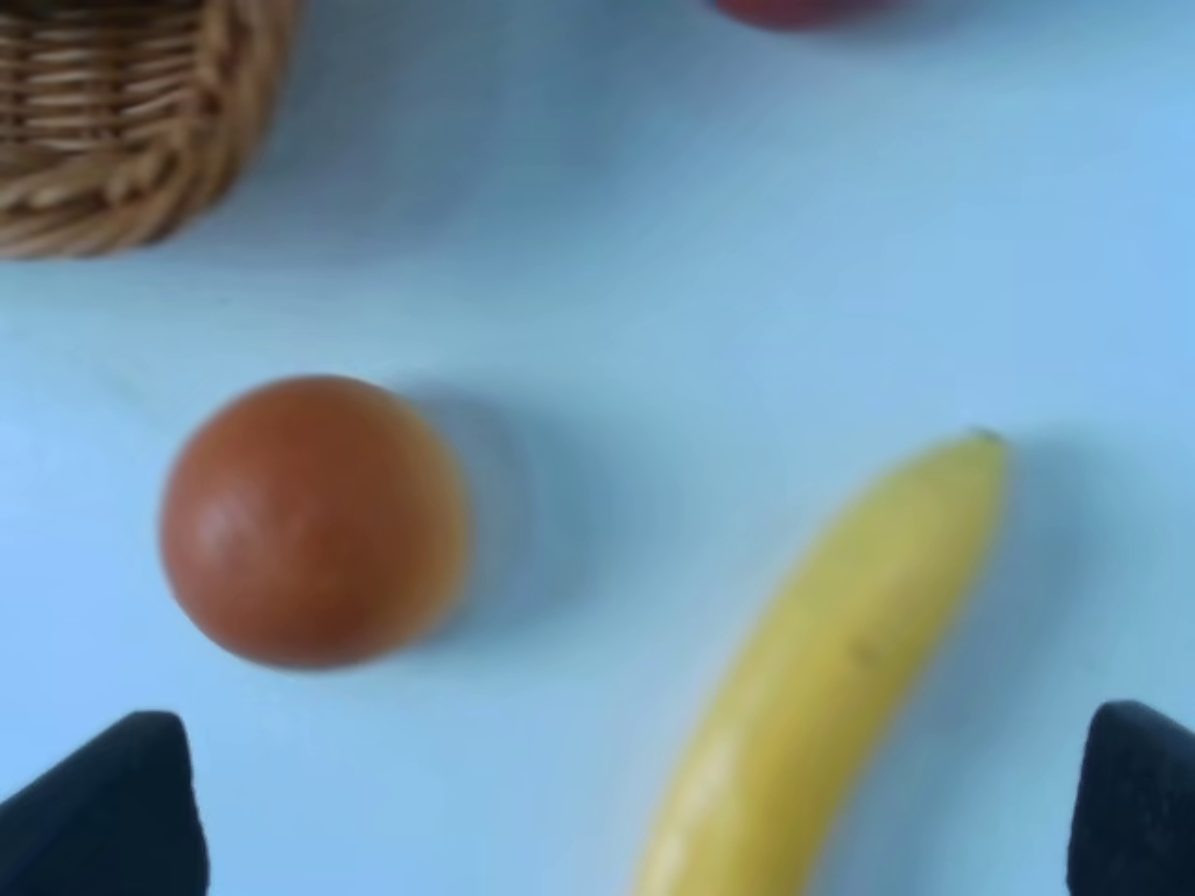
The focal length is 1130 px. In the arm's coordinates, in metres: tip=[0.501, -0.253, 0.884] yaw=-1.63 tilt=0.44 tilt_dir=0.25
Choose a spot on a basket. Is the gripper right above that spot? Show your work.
Basket: pixel (135, 101)
Where the gripper would land: (683, 583)
Gap right in the image ≈ -0.133 m
Gap up in the image ≈ 0.118 m
Image right, in the arm's axes = (cos(yaw), sin(yaw)) = (cos(-1.63), sin(-1.63)) = (-0.059, -0.998)
Image up, in the arm's axes = (-sin(yaw), cos(yaw)) = (0.998, -0.059)
Move = gap right · image right + gap up · image up = -0.133 · (-0.059, -0.998) + 0.118 · (0.998, -0.059) = (0.126, 0.126) m
Goal = tip + move = (0.501, -0.253) + (0.126, 0.126) = (0.627, -0.127) m
Length of the move = √(0.126² + 0.126²) = 0.178 m
Lined up (within 0.02 m)? 0.178 ≥ 0.02, so no
